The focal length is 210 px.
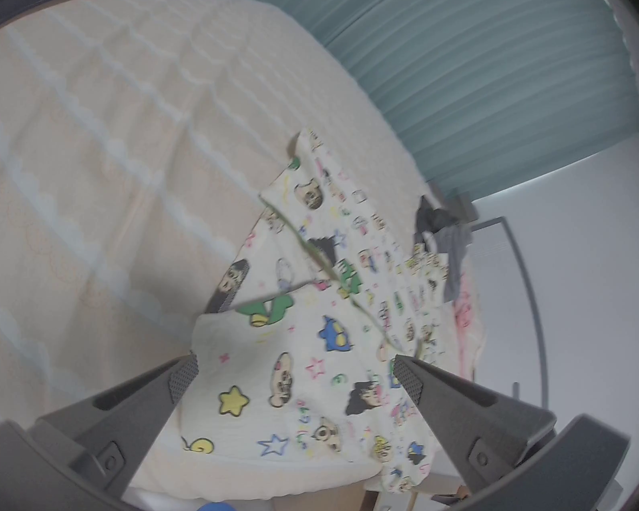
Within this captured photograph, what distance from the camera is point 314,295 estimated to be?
8.43 inches

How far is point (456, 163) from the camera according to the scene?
1448 millimetres

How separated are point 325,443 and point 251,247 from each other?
0.697 ft

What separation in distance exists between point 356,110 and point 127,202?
78.4 cm

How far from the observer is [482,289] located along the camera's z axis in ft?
3.922

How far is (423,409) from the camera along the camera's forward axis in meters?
0.068

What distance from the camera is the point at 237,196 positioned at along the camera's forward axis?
0.195m

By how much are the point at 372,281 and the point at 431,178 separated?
173.8 cm

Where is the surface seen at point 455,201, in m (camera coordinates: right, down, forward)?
(1.248, -0.486, 1.713)

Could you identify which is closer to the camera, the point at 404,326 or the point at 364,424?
the point at 364,424

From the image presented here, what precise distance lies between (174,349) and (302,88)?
1.757ft

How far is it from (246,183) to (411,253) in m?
0.475

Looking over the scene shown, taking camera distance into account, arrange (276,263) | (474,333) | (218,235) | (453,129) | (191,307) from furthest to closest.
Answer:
(453,129), (474,333), (276,263), (218,235), (191,307)

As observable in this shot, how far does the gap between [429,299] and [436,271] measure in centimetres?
9.0

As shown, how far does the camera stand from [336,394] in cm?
20.5

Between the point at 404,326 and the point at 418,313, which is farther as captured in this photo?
the point at 418,313

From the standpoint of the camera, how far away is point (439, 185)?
168.3cm

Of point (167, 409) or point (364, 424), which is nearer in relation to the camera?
point (167, 409)

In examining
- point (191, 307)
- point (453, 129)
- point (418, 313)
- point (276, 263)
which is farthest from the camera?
point (453, 129)

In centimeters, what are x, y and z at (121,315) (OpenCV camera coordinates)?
(-12.6, 3.9, 9.4)

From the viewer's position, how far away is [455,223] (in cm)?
73.9

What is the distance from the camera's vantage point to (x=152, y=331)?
107mm

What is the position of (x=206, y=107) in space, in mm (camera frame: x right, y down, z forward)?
(-128, -177, 190)
